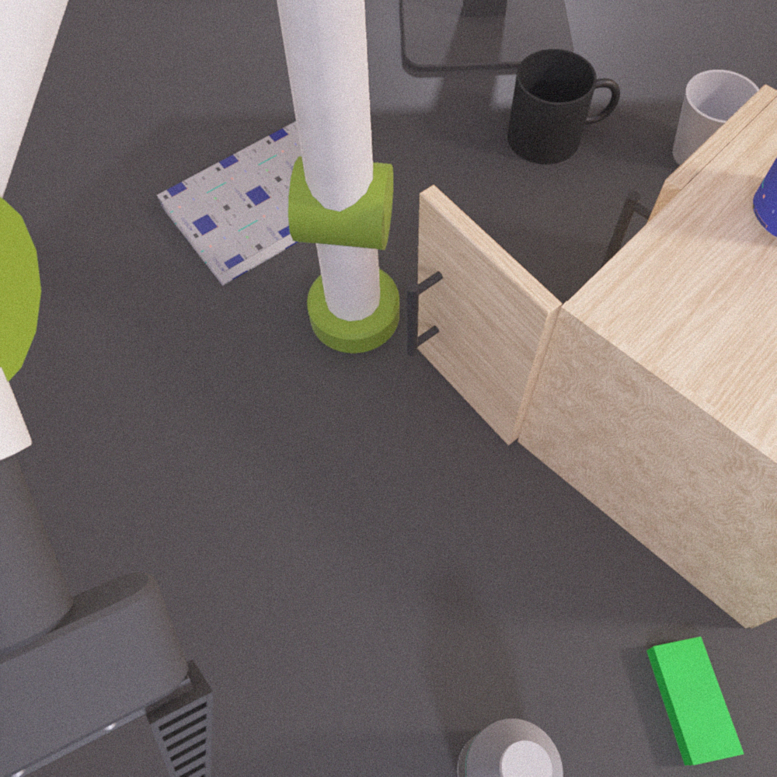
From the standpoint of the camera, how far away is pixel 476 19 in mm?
1018

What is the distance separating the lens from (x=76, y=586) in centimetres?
69.3

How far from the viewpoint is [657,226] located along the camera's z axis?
56.9 cm

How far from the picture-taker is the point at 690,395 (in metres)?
0.503

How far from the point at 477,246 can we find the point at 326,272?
0.646 ft

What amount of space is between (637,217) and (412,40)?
387 millimetres

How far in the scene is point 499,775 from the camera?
47.5 centimetres

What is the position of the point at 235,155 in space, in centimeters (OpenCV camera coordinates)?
(-18.0, -27.6, 90.2)

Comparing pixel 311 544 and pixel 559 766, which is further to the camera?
pixel 311 544

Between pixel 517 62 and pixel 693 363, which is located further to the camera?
pixel 517 62

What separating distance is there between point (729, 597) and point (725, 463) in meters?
0.188

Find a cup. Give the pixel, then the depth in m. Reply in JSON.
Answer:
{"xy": [712, 102], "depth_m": 0.884}

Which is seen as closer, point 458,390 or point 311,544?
point 311,544

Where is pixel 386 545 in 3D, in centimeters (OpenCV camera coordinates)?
(-0.2, 14.5, 70.4)

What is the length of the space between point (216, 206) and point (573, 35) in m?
0.533

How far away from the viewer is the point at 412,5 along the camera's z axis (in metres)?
1.035

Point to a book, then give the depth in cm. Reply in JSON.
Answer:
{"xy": [238, 206], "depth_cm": 86.6}

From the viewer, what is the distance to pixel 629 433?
1.923 feet

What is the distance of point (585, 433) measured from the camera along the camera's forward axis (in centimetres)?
63.8
